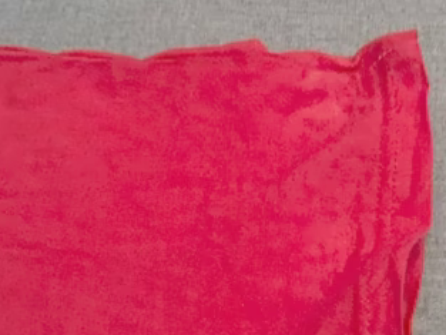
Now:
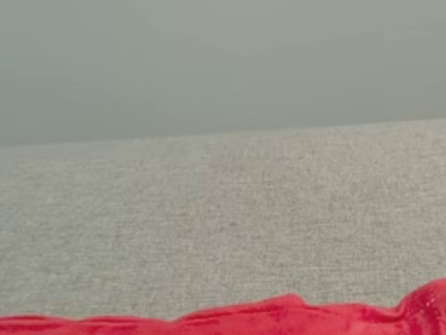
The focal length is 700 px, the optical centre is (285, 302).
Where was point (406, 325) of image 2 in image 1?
[359, 76]
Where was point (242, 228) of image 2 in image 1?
out of view
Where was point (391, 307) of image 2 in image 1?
[348, 56]
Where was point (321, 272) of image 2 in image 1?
[288, 14]
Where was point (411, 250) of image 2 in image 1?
out of view
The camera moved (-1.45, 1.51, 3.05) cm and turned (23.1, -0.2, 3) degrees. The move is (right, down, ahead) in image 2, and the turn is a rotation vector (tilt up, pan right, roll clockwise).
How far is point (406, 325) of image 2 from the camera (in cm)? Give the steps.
Match in image 1: (359, 76)
Lens distortion: small
With the camera's turn undone = (359, 76) rotated by (-23.1, 0.2, -3) degrees = (354, 362)
Parallax in x = 354 - 406 = -52 px
Pixels from centre = 354 - 285 = 69 px
Depth = (focal length · move right - pixels from centre · move ahead) / parallax = (700 · (-1.45) - 69 · 3.05) / (-52) = (-1015 - 210.45) / (-52) = -1225.45 / (-52) = 23.6 cm
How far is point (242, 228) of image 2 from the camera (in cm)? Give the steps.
Match in image 1: out of view, so can't triangulate
Depth ≈ 30.4 cm
